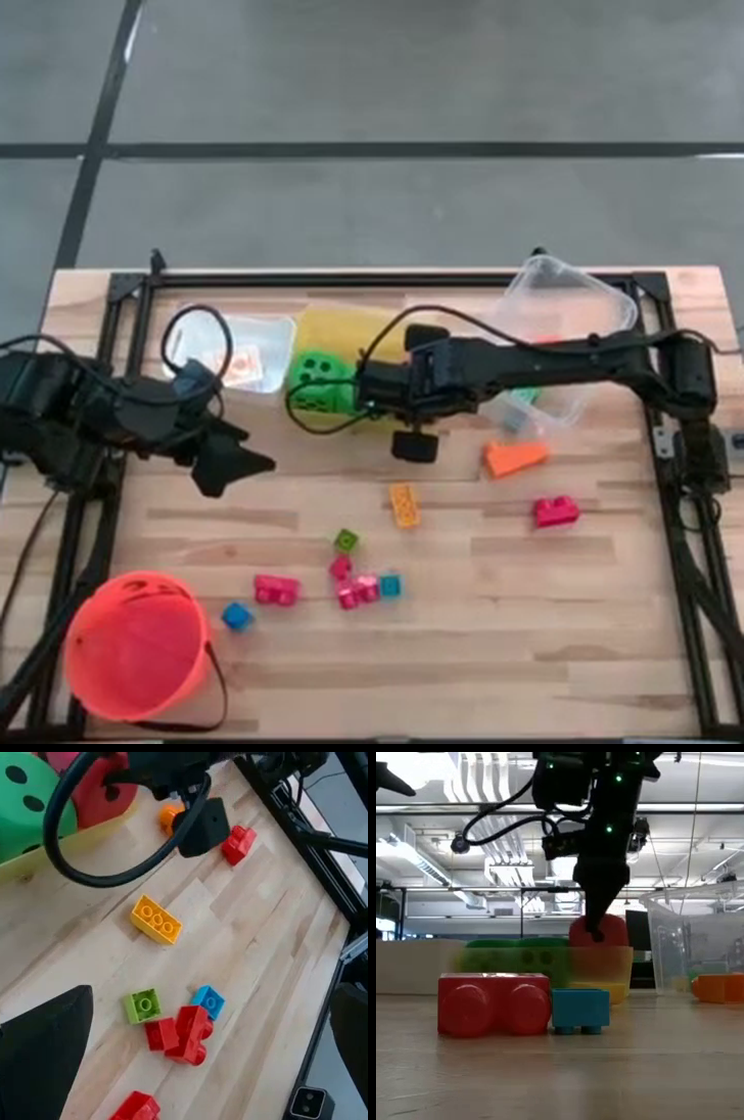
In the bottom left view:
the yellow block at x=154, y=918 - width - 3.9 centimetres
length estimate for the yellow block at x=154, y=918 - 6.4 centimetres
